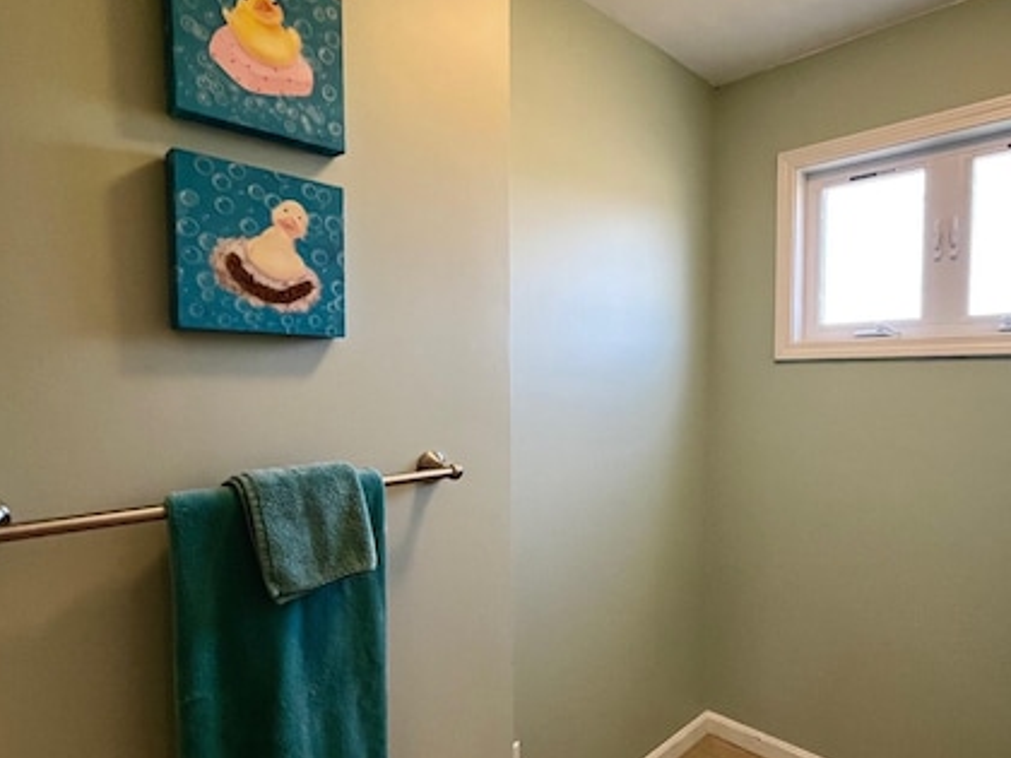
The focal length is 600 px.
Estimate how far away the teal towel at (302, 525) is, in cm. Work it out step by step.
Endpoints: (256, 469), (301, 597)
Physical size ≈ 18.5 cm
Apparent size = √((301 − 256)² + (597 − 469)²) = 136 px
Depth = focal length × physical size ÷ apparent size = 600 × 18.5 ÷ 136 = 81.6 cm
